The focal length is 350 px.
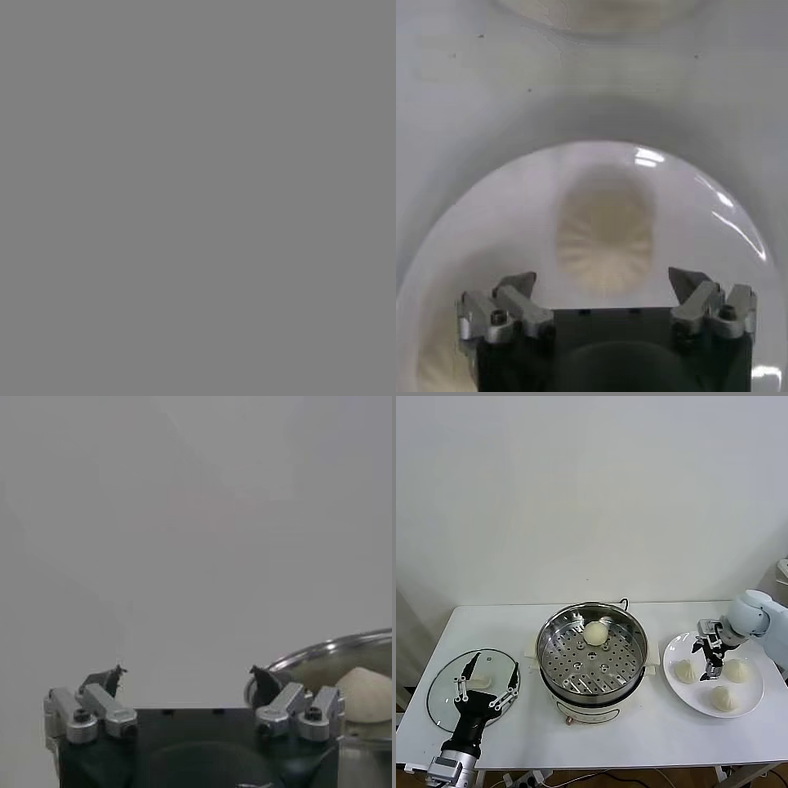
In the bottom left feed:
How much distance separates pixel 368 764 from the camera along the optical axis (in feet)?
0.789

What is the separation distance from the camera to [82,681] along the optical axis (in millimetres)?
605

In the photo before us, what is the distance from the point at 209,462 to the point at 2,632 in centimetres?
46.2

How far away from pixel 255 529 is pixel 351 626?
10.54 inches

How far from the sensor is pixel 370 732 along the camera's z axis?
0.394 m

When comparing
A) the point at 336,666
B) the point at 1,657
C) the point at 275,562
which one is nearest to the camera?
the point at 336,666

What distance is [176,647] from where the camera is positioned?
0.634m

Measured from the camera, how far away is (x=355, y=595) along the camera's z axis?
69.6 cm

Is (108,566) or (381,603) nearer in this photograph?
(108,566)

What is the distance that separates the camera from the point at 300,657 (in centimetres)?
46.9

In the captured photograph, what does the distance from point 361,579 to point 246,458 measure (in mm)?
319

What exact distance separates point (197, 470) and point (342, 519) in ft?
0.950

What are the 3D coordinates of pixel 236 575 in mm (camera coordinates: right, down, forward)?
(71, -30, 647)

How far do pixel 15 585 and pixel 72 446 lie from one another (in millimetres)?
253

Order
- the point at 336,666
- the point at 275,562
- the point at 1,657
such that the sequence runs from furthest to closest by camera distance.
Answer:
the point at 275,562 > the point at 1,657 > the point at 336,666

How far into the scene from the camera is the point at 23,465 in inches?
21.96

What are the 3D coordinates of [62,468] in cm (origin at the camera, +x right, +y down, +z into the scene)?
(-22.5, -20.8, 57.1)

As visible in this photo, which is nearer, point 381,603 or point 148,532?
point 148,532

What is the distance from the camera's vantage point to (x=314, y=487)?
0.666 metres

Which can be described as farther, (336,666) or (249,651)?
(249,651)

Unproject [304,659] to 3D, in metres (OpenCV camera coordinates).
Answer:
(0.140, 0.089, 0.471)

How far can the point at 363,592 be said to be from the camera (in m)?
0.700

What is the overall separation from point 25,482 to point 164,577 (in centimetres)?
28.1
